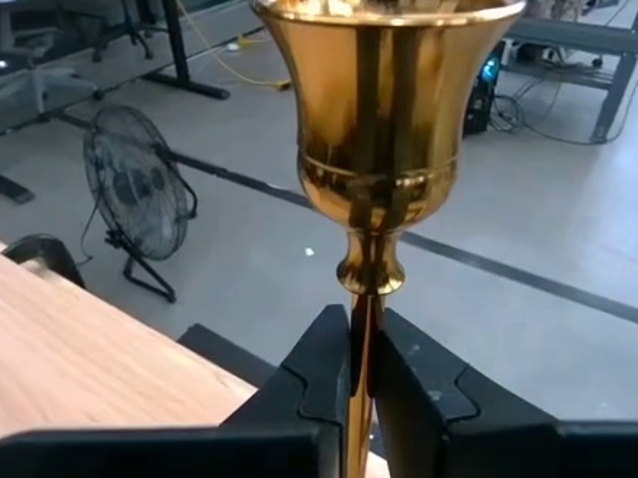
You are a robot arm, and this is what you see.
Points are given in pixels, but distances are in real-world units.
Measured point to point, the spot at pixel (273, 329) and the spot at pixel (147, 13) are 2.94 m apart.
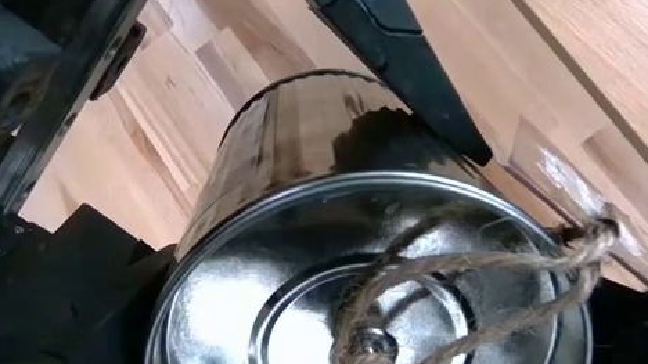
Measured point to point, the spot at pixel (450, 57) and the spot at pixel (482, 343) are 0.38 m apart.
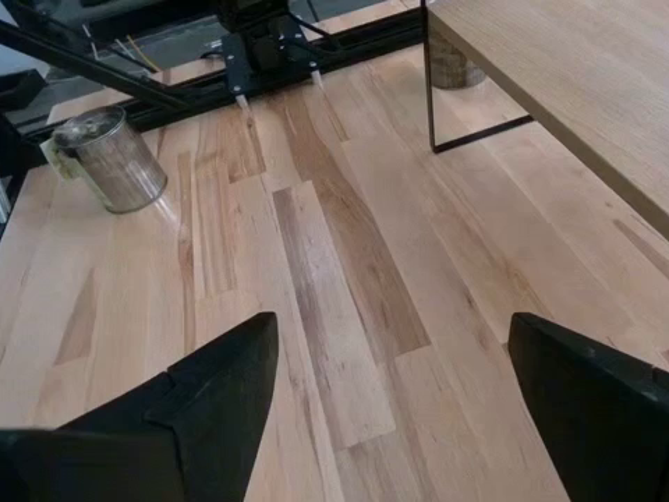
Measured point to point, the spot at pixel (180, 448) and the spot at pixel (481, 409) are 0.27 m apart.
